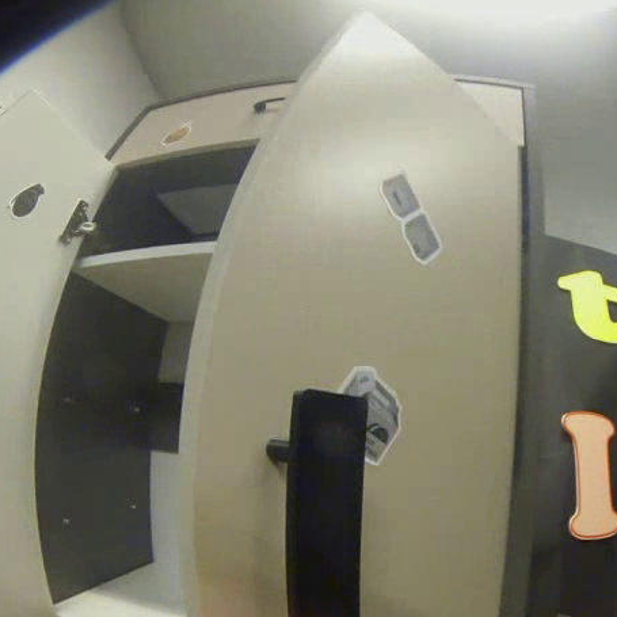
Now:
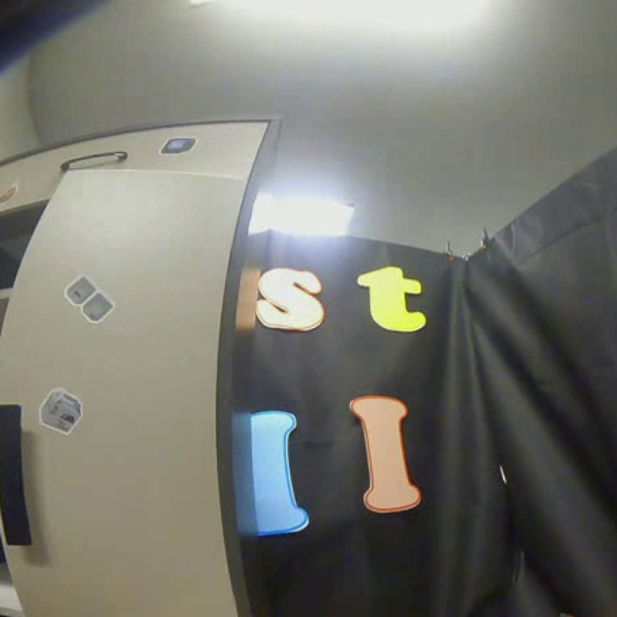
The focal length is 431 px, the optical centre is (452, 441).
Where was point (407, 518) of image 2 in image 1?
[606, 547]
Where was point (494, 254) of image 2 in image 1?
out of view
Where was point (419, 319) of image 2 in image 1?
out of view
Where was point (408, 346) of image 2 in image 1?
[614, 359]
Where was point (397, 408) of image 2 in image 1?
[607, 427]
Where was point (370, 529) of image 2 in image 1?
[568, 557]
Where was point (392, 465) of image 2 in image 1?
[598, 489]
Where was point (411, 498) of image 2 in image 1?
[612, 525]
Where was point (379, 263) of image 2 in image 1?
[576, 266]
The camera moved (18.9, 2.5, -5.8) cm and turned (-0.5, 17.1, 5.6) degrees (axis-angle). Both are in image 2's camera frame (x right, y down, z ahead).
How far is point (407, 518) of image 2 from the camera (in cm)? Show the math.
Same point in image 1: (606, 547)
Lens distortion: too large to triangulate
Depth ~ 99.7 cm
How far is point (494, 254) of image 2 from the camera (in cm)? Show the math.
Same point in image 1: out of view, so can't triangulate
Depth ~ 117.9 cm
